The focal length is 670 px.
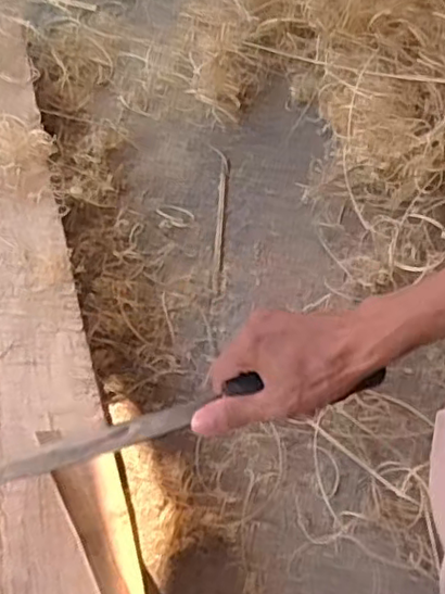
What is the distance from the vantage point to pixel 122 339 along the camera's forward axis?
69.4 centimetres

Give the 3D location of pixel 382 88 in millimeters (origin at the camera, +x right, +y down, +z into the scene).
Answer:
(194, -252, 770)

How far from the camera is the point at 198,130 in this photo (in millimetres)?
862

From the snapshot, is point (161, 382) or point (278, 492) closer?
point (278, 492)

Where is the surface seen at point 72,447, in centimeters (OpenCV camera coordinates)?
(-10.5, 10.3, 50.8)

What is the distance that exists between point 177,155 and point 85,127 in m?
0.124

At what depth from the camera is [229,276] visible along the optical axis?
739 millimetres

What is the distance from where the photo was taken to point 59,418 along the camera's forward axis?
1.850ft

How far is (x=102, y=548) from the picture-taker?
50.5 cm

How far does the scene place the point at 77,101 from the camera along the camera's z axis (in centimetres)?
89.6

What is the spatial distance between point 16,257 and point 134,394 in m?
0.173

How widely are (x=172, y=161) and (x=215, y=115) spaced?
8.4 centimetres

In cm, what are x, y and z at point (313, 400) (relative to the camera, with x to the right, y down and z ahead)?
(6.5, 7.1, 48.6)

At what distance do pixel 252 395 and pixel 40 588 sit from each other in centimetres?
18.5

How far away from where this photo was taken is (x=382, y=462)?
0.612 metres

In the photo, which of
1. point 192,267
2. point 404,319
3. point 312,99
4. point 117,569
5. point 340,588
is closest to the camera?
point 404,319

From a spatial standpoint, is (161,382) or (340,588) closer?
(340,588)

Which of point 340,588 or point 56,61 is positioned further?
point 56,61

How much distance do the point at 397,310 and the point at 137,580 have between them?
10.06 inches

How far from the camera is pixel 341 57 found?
2.743 feet

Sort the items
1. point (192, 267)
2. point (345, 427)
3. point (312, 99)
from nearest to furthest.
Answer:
point (345, 427) → point (192, 267) → point (312, 99)

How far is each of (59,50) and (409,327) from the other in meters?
0.710

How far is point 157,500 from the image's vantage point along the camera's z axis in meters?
0.618
